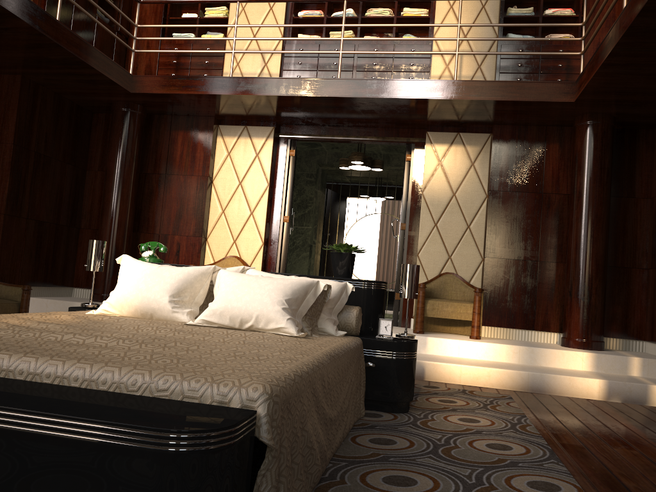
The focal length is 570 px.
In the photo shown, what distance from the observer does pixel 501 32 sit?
5452 mm

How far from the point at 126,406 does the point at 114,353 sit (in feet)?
1.15

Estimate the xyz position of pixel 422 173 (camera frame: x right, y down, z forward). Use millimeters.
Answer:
(912, -702, 5485)

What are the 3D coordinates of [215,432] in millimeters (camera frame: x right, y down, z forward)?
(-210, 348, 1060)

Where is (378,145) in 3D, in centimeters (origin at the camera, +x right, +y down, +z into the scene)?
(59, -118, 668)

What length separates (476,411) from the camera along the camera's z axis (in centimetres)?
305

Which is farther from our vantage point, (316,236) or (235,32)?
(316,236)

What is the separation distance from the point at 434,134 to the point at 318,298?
10.3 feet

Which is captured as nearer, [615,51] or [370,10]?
[615,51]

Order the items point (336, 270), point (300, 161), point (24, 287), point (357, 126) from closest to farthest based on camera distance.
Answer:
point (336, 270) → point (24, 287) → point (357, 126) → point (300, 161)

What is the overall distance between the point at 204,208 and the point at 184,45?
1807 millimetres

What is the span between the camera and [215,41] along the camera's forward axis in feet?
19.5

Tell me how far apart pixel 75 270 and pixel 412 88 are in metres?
3.81

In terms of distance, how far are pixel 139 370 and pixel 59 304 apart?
427 cm

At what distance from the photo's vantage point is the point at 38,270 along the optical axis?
17.3 ft

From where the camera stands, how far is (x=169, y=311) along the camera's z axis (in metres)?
2.53

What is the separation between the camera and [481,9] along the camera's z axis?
539 cm

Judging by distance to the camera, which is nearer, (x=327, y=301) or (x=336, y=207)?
(x=327, y=301)

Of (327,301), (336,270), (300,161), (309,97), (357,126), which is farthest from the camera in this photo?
(300,161)

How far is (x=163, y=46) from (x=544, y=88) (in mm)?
3888

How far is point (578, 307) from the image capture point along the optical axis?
180 inches

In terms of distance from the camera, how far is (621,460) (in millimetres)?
2325

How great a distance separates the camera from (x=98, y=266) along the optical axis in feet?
10.7
